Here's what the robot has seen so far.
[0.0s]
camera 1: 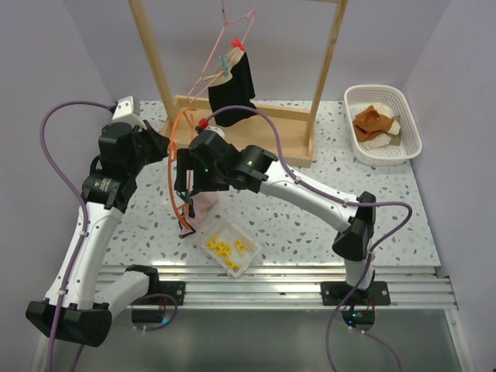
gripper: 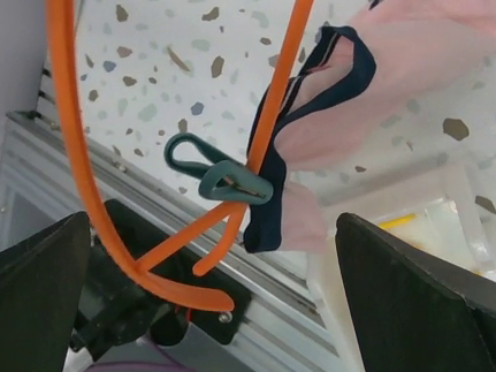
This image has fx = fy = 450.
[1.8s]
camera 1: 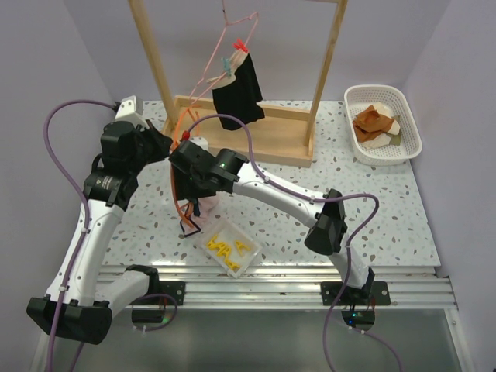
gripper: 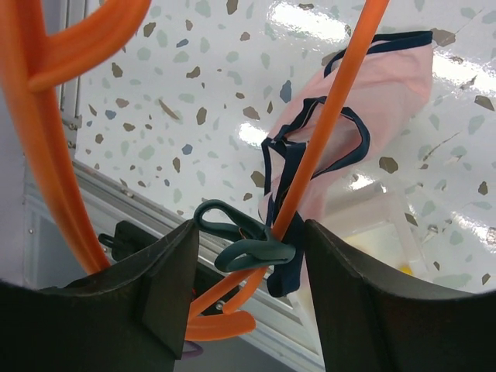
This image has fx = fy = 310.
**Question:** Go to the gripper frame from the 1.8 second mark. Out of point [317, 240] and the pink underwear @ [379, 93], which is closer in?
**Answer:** Point [317, 240].

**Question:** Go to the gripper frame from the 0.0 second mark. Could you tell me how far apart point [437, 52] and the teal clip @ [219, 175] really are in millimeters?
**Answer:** 201 mm.

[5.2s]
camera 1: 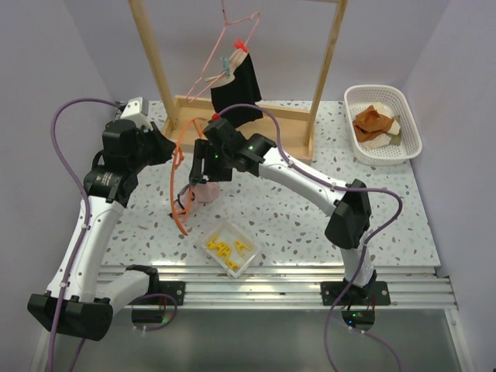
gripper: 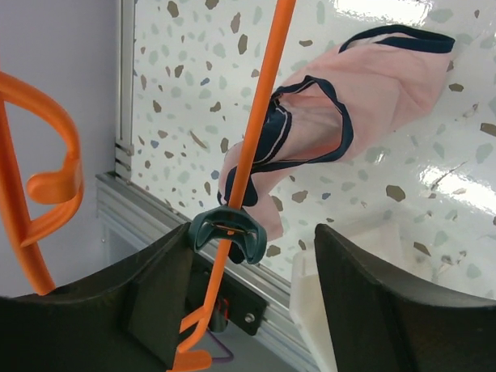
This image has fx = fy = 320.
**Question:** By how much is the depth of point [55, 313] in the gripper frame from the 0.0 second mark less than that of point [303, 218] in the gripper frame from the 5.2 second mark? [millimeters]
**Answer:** 250 mm.

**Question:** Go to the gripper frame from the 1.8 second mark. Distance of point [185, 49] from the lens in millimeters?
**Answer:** 335 mm.

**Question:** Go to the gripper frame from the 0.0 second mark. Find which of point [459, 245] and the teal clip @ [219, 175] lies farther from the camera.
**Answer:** Point [459, 245].

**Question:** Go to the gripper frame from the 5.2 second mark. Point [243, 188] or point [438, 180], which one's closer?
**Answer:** Point [243, 188].

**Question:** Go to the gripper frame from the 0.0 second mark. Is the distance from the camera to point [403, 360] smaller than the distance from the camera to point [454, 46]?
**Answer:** Yes.

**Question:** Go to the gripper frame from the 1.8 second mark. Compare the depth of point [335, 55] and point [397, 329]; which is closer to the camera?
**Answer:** Point [397, 329].

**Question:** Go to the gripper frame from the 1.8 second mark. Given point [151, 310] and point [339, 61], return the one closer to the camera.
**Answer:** Point [151, 310].

